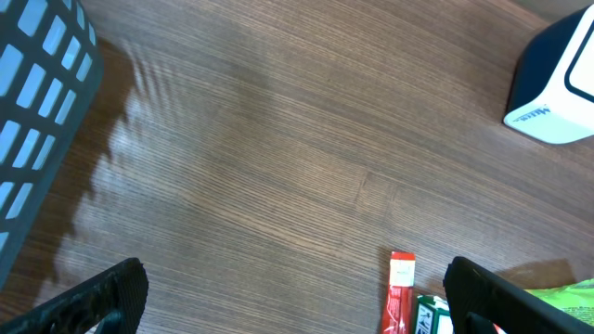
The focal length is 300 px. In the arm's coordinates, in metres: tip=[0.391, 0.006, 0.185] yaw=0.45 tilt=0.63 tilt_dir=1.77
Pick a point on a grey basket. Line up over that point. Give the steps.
Grey basket: pixel (50, 57)
Going straight down, the gripper lands at: (258, 233)
Offset right in the picture ≈ -0.140 m
Offset up in the picture ≈ 0.114 m
Picture right, in the arm's axes = (cos(yaw), sin(yaw)) = (cos(0.45), sin(0.45)) = (0.900, 0.435)
Picture up, in the arm's axes = (-sin(yaw), cos(yaw)) = (-0.435, 0.900)
Move = offset right × picture right + offset up × picture up = -0.140 × (0.900, 0.435) + 0.114 × (-0.435, 0.900) = (-0.176, 0.042) m
Goal = tip + move = (0.391, 0.006) + (-0.176, 0.042) = (0.215, 0.048) m
Length of the move = √((-0.176)² + 0.042²) = 0.181 m
Already lined up (within 0.02 m)? 0.181 ≥ 0.02, so no
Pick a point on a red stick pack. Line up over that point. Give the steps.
Red stick pack: pixel (399, 300)
Going straight down, the gripper lands at: (258, 233)
Offset right in the picture ≈ 0.142 m
Offset up in the picture ≈ -0.065 m
Picture right, in the arm's axes = (cos(yaw), sin(yaw)) = (cos(0.45), sin(0.45)) = (0.900, 0.435)
Picture up, in the arm's axes = (-sin(yaw), cos(yaw)) = (-0.435, 0.900)
Move = offset right × picture right + offset up × picture up = 0.142 × (0.900, 0.435) + (-0.065) × (-0.435, 0.900) = (0.156, 0.003) m
Goal = tip + move = (0.391, 0.006) + (0.156, 0.003) = (0.547, 0.009) m
Length of the move = √(0.156² + 0.003²) = 0.156 m
Already lined up (within 0.02 m)? 0.156 ≥ 0.02, so no
